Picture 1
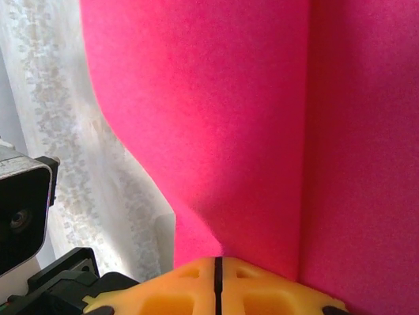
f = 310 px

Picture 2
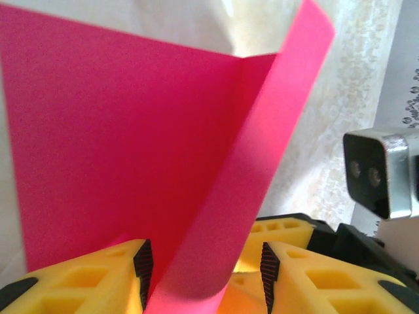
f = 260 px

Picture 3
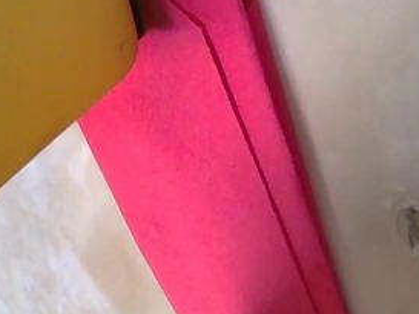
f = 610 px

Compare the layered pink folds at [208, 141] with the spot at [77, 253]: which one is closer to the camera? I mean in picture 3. the layered pink folds at [208, 141]
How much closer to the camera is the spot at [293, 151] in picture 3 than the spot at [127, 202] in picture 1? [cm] 9.5cm
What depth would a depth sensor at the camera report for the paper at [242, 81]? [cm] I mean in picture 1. about 7.7cm
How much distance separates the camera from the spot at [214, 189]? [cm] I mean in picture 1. about 9.2cm
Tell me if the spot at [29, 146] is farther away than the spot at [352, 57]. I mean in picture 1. yes
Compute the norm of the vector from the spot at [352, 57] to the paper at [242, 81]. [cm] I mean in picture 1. about 2.6cm
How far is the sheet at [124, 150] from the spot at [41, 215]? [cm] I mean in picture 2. about 3.4cm
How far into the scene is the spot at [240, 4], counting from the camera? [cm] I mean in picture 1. about 7.2cm
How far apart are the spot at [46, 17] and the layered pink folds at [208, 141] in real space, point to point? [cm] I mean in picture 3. about 2.9cm
